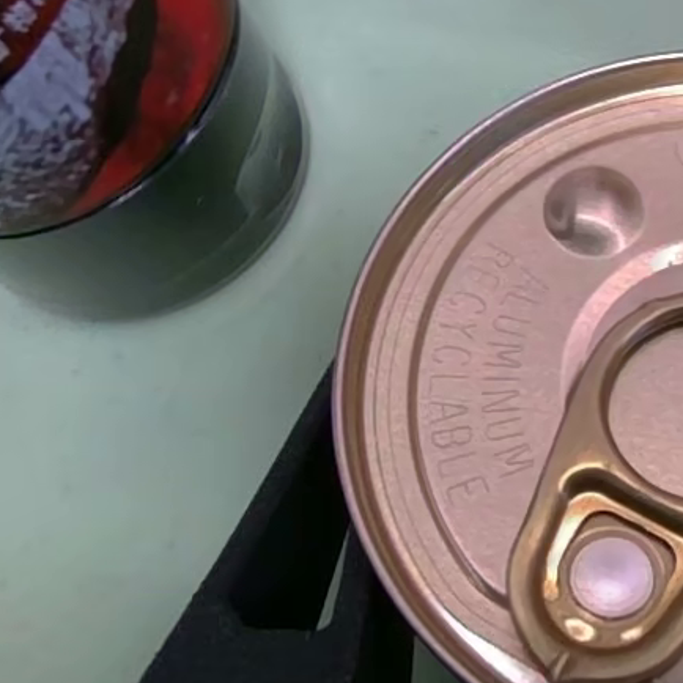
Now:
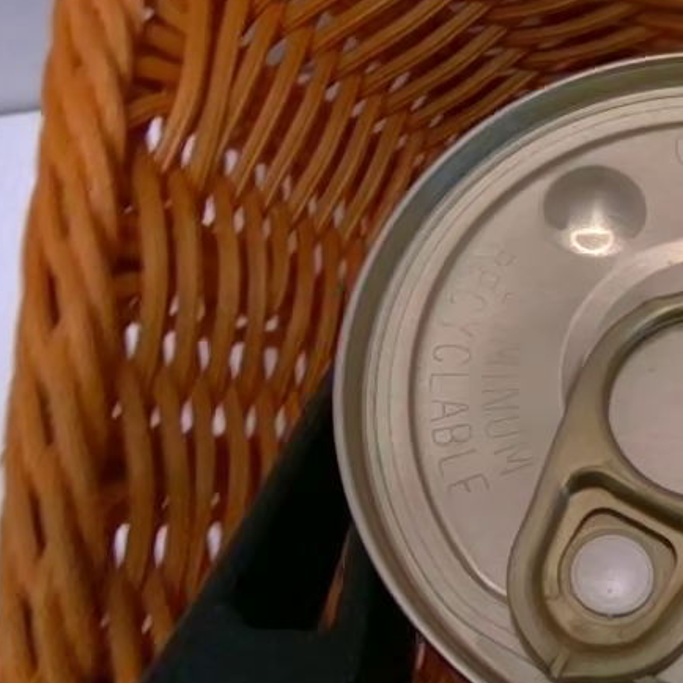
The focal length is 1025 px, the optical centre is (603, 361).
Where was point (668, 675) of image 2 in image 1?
moved
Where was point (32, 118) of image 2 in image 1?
out of view
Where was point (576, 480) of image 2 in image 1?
moved
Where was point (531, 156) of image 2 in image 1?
moved
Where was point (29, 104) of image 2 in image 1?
out of view
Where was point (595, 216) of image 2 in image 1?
moved
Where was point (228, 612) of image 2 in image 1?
on the gripper
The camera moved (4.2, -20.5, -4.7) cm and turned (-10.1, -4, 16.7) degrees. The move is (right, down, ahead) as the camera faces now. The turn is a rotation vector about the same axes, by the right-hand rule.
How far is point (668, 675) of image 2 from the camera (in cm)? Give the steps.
Match in image 1: it moved, so can't triangulate
Depth by eye ≈ 7.9 cm
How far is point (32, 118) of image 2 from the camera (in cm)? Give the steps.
Match in image 1: out of view, so can't triangulate
Depth by eye ≈ 24.7 cm
